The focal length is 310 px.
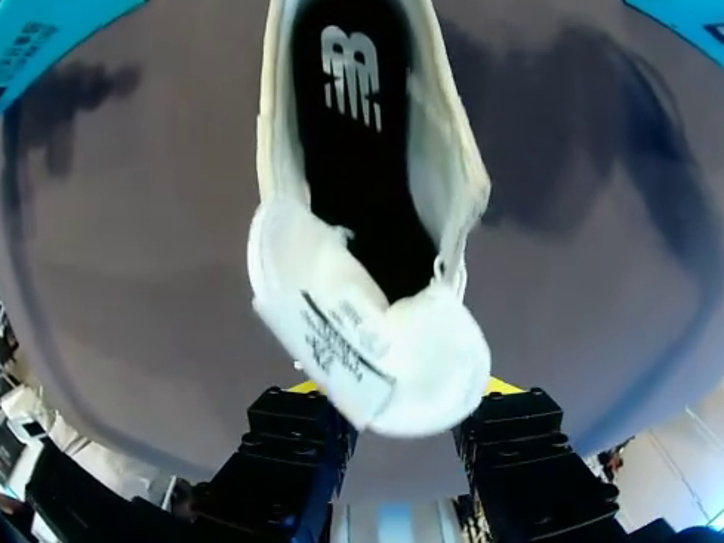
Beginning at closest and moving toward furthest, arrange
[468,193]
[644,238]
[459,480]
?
1. [468,193]
2. [644,238]
3. [459,480]

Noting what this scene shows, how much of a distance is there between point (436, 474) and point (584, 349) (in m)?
0.250

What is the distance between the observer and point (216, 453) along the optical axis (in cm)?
34.8

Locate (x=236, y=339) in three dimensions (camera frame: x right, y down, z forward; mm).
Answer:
(-113, 61, 259)

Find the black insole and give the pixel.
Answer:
(354, 130)

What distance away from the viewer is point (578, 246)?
0.702 feet

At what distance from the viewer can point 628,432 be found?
1.153 feet

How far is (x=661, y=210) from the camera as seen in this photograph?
0.195m

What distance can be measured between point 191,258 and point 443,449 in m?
0.332

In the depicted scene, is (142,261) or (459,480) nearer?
(142,261)

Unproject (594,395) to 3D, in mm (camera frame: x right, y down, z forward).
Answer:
(287, 168, 294)

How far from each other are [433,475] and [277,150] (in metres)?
0.420

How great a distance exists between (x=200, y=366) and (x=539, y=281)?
0.327 metres

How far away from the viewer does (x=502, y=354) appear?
0.259 metres

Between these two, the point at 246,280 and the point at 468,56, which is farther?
the point at 246,280

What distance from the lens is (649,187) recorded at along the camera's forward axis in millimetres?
187

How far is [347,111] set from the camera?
15.0cm

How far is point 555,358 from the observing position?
0.263 m
